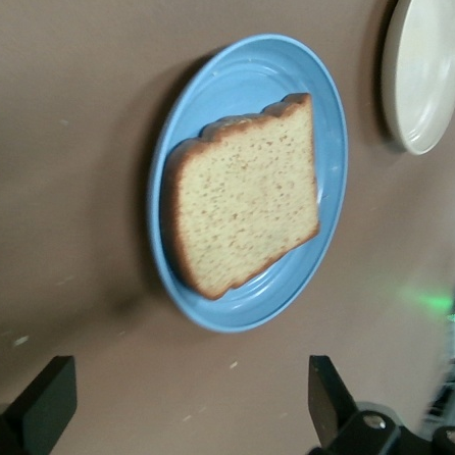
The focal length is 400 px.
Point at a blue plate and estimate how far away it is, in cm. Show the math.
Location: (259, 69)
Edge pixels: (221, 331), (273, 35)
Apparent size = √((273 − 221)² + (331 − 35)²) = 301 px
Physical size ≈ 19.2 cm
Distance from the camera = focal length × physical size / apparent size = 400 × 19.2 / 301 = 25.5 cm
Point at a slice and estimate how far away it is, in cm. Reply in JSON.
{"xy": [239, 200], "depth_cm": 24.9}
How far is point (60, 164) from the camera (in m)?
0.19
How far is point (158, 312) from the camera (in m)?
0.25
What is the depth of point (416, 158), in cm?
52.0
